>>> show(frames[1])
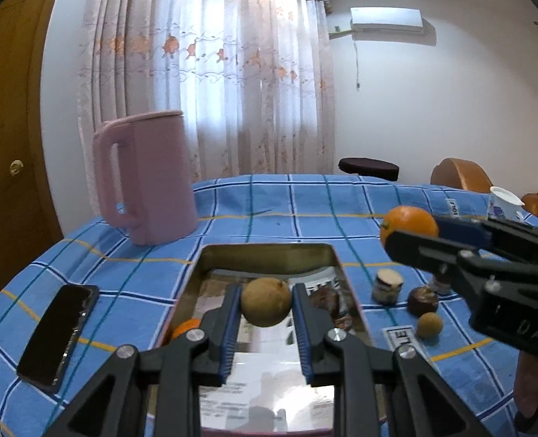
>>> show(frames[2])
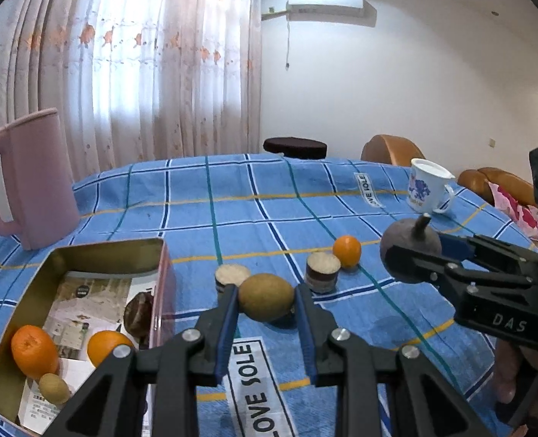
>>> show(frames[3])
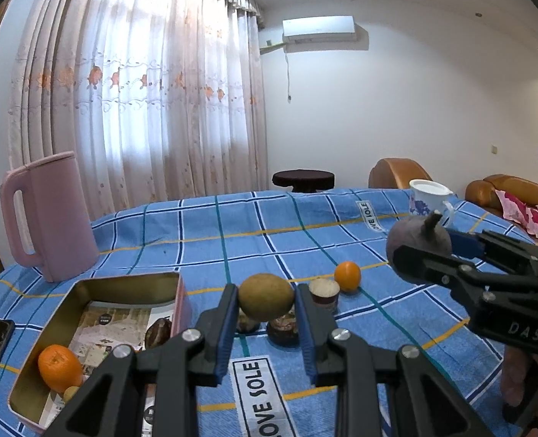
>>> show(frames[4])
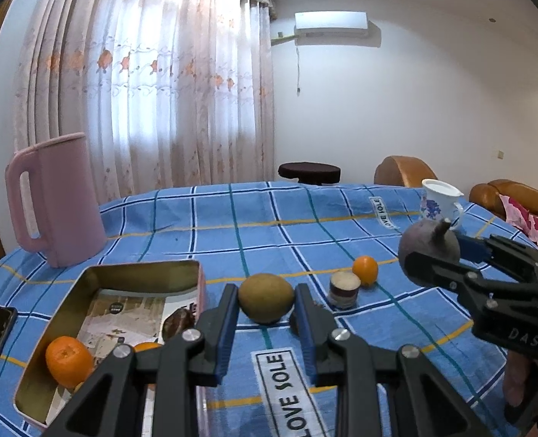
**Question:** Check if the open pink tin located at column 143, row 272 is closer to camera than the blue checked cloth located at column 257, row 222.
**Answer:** Yes.

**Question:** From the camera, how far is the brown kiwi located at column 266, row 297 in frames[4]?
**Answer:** From the lens, the brown kiwi located at column 266, row 297 in frames[4] is about 0.107 m away.

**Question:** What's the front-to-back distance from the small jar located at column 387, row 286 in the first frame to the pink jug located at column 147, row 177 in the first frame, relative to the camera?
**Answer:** The difference in camera distance, the pink jug located at column 147, row 177 in the first frame minus the small jar located at column 387, row 286 in the first frame, is 0.107 m.

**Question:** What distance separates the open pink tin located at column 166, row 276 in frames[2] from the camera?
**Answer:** Along the camera's viewing axis, the open pink tin located at column 166, row 276 in frames[2] is 0.182 m out.

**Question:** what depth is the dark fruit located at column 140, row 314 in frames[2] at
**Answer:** The dark fruit located at column 140, row 314 in frames[2] has a depth from the camera of 0.141 m.

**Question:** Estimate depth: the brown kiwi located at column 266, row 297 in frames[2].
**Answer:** Relative to the camera, the brown kiwi located at column 266, row 297 in frames[2] sits at a depth of 0.107 m.

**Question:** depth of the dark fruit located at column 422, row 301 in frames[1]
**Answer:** The dark fruit located at column 422, row 301 in frames[1] has a depth from the camera of 0.193 m.

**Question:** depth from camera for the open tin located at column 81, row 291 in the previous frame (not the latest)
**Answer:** The open tin located at column 81, row 291 in the previous frame (not the latest) lies at roughly 0.212 m from the camera.

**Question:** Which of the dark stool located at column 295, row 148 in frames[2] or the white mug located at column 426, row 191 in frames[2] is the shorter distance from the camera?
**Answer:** Of the dark stool located at column 295, row 148 in frames[2] and the white mug located at column 426, row 191 in frames[2], the one in front from the camera's view is the white mug.

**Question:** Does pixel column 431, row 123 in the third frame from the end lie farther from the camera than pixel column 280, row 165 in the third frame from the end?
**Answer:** Yes.

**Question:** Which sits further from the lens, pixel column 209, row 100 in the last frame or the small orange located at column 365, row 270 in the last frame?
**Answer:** Comparing the small orange located at column 365, row 270 in the last frame with pixel column 209, row 100 in the last frame, the object at greater depth is pixel column 209, row 100 in the last frame.

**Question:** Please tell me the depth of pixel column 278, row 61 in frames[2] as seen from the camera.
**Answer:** Looking through the camera, pixel column 278, row 61 in frames[2] is about 2.171 m away.

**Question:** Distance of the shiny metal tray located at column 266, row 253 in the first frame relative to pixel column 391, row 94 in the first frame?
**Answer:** The straight-line distance between pixel column 391, row 94 in the first frame and the shiny metal tray located at column 266, row 253 in the first frame is 2.617 m.

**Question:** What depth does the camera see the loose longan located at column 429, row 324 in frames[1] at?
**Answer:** The distance between the lens and the loose longan located at column 429, row 324 in frames[1] is 0.165 m.

